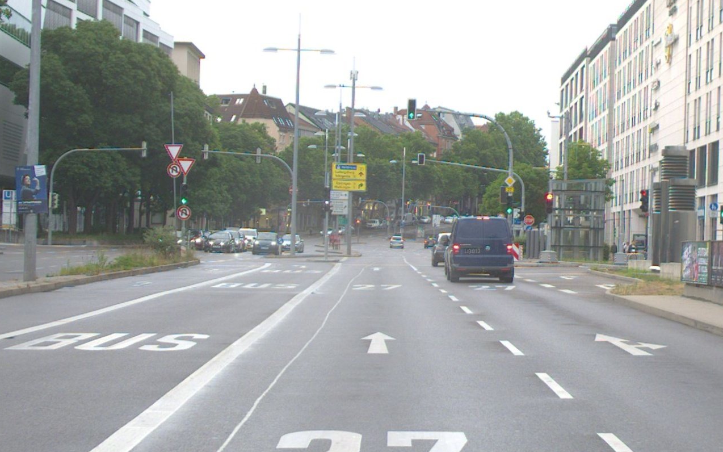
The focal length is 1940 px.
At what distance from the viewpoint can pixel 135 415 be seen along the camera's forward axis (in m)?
15.7

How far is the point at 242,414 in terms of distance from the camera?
1594cm

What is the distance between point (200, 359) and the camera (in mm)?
22364

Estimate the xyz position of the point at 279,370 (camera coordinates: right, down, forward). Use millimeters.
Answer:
(-872, 1527, 20691)

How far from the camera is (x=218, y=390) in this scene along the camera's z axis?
17.8 m

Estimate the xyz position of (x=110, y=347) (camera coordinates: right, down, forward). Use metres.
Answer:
(-3.13, 1.51, 24.46)

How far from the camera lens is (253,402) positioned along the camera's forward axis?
17.0 meters

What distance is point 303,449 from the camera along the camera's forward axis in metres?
13.6

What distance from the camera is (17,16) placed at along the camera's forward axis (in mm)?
79991

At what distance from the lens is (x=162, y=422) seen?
15.2 m

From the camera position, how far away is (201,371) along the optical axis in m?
20.5
